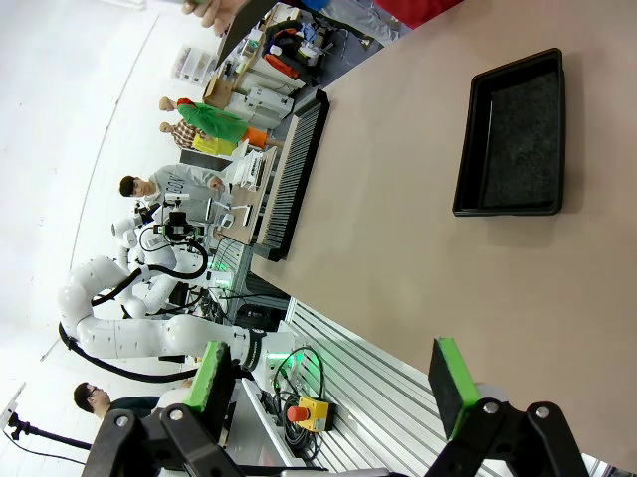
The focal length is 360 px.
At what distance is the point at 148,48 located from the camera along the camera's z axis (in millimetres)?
4589

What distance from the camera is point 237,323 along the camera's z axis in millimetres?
2312

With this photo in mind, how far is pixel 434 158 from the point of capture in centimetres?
48.8

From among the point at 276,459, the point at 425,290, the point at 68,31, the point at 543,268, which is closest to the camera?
the point at 543,268

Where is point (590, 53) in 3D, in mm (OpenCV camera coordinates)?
(293, -209, 265)

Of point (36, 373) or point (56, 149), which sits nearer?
point (36, 373)

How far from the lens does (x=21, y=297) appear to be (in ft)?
13.469

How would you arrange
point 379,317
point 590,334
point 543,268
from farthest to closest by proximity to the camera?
point 379,317, point 543,268, point 590,334

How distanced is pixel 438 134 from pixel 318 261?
0.373 m

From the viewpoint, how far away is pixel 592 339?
0.230 m

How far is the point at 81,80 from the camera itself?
416.2cm

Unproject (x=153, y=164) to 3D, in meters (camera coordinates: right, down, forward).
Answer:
(-2.520, -1.245, 4.953)

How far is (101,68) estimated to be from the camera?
14.045 ft

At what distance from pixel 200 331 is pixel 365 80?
2.524 ft

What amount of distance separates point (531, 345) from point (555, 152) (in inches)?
7.42

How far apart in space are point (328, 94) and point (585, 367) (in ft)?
3.054

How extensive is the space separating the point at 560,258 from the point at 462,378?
0.820ft

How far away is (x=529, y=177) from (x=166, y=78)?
5802 millimetres

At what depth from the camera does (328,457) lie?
76.6cm

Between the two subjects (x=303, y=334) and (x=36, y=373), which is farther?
(x=36, y=373)

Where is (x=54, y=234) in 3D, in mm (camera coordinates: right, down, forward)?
(-3959, -184, 4314)

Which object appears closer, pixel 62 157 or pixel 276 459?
pixel 276 459

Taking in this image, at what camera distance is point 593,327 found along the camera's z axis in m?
0.232
